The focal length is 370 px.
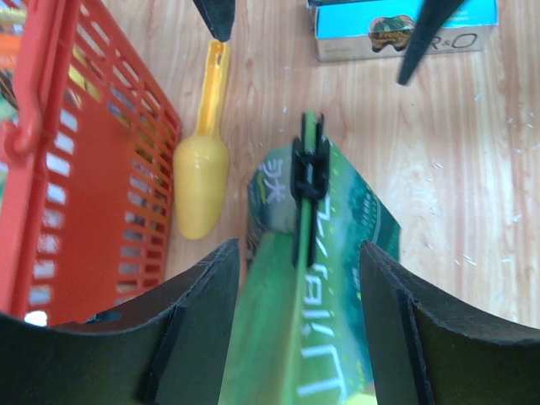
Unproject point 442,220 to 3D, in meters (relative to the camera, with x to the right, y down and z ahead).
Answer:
(0.184, 0.019, 0.374)

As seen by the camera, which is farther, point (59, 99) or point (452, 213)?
point (452, 213)

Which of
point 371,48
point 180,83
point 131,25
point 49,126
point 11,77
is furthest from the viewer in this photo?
point 131,25

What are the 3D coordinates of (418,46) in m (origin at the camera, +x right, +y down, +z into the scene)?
(0.059, -0.062, 0.141)

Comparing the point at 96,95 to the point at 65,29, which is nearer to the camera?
the point at 65,29

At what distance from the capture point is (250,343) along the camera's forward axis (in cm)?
23.6

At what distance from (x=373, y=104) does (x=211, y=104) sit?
0.190 metres

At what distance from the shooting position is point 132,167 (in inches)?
13.10

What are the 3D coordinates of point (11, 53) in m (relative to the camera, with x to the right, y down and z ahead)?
(-0.210, -0.121, 0.315)

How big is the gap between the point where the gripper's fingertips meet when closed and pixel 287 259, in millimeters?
99

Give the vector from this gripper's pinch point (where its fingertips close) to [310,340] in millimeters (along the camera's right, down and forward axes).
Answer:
(12, 61, 61)

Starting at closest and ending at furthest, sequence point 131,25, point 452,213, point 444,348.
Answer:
point 444,348 → point 452,213 → point 131,25

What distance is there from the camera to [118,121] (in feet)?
1.003

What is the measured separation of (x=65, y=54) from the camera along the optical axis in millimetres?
227

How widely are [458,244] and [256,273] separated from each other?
23.5 cm

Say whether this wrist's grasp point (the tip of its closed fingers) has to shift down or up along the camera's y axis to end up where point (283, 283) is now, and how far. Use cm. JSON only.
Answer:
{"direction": "down", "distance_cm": 3.4}

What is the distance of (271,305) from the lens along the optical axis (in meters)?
0.237

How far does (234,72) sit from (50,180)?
0.284m

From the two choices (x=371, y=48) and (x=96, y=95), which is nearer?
(x=96, y=95)

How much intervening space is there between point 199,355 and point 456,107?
40.4cm

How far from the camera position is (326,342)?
217 mm

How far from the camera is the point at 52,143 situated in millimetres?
218

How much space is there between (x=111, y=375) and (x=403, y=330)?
61 millimetres

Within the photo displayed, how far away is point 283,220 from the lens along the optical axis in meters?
0.258

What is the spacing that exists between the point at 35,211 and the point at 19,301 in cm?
4.8

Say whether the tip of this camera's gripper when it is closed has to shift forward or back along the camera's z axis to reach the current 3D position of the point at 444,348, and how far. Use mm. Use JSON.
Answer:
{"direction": "back", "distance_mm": 89}

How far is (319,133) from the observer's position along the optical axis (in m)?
0.220
